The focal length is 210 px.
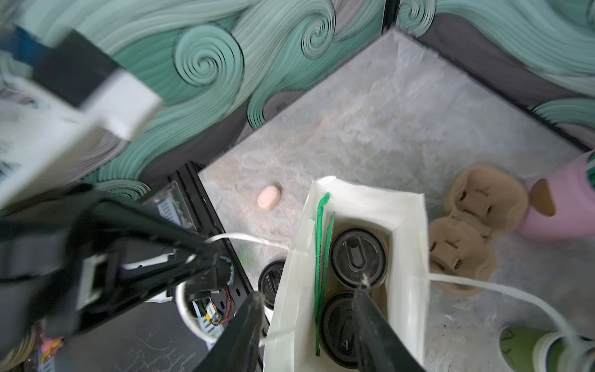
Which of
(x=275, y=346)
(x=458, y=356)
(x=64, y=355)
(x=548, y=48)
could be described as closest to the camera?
(x=275, y=346)

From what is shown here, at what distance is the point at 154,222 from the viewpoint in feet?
0.439

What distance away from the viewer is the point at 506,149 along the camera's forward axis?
1.491 ft

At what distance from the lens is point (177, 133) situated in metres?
0.521

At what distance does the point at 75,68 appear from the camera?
0.104 m

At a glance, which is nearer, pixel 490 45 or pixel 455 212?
pixel 455 212

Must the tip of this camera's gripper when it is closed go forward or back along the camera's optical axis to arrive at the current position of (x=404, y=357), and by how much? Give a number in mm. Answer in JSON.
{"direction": "back", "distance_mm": 36}

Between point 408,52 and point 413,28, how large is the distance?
0.101 m

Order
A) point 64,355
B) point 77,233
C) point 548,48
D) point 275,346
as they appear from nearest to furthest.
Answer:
point 77,233 < point 275,346 < point 548,48 < point 64,355

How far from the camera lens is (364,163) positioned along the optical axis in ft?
1.649

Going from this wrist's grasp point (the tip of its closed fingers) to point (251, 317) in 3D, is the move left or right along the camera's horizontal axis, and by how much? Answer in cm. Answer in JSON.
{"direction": "left", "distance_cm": 2.0}

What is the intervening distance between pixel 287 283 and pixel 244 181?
0.379 metres

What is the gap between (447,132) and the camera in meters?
0.492

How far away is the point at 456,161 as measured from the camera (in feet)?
1.525

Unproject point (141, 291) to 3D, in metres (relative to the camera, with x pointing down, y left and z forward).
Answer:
(0.064, 0.104, 0.132)

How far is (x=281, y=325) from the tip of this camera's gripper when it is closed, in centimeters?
13.1

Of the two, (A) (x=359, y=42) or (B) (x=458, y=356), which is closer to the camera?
(B) (x=458, y=356)

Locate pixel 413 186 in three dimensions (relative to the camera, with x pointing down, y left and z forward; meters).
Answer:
(0.007, -0.237, 0.463)

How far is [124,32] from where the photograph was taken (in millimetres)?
344

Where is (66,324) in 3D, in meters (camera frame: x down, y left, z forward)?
(0.067, 0.123, 0.107)

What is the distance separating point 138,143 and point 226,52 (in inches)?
11.03

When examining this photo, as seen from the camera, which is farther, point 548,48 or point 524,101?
point 524,101

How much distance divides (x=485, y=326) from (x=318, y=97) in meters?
0.585

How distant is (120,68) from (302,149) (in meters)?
0.445

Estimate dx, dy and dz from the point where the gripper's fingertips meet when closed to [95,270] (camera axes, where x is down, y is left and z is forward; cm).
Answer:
(-0.6, 11.3, 1.9)

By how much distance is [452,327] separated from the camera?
1.206 feet

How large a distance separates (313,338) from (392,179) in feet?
1.096
